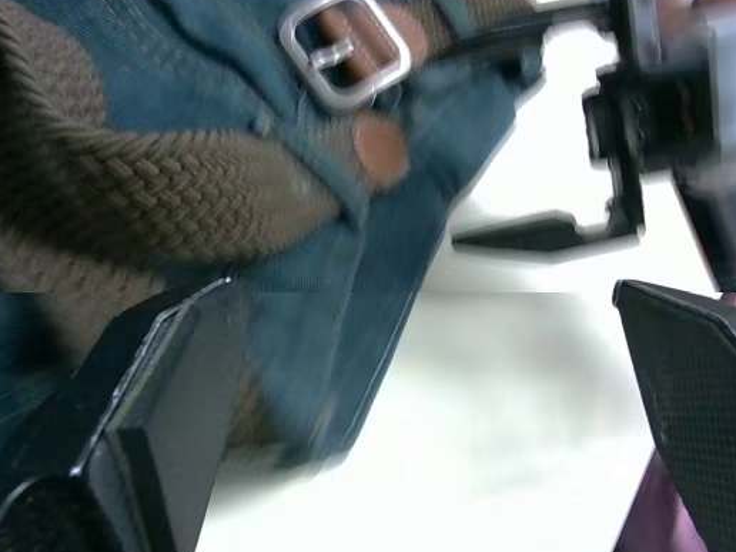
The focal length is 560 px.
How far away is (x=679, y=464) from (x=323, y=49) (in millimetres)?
189

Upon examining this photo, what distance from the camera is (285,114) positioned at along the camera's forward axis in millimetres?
199

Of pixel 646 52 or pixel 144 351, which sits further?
pixel 646 52

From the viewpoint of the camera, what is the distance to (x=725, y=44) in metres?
0.16

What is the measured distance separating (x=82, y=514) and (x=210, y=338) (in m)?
0.03

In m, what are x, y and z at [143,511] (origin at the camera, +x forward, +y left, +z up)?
(0.064, 0.025, -0.027)

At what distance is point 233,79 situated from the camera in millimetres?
189

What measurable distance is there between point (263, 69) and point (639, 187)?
14.2 centimetres

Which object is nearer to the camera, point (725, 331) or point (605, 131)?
point (725, 331)

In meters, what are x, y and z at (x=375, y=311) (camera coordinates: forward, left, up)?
(0.212, -0.003, -0.013)

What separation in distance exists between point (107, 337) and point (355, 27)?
0.602ft

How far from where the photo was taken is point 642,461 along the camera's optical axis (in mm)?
341

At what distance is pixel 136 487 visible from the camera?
0.207 ft

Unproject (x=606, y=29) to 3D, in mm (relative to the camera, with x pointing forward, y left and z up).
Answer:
(207, -91, 94)

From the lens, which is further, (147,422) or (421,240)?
(421,240)

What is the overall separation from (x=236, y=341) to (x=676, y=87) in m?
0.17

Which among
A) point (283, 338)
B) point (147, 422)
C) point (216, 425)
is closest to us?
point (147, 422)

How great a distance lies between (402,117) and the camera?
0.24m

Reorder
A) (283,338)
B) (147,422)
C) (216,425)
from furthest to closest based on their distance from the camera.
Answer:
(283,338) > (216,425) > (147,422)

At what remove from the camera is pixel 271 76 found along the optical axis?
0.20 m

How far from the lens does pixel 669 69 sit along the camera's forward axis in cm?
18.0

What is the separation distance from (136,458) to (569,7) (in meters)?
0.22

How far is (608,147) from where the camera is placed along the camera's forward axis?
0.666ft
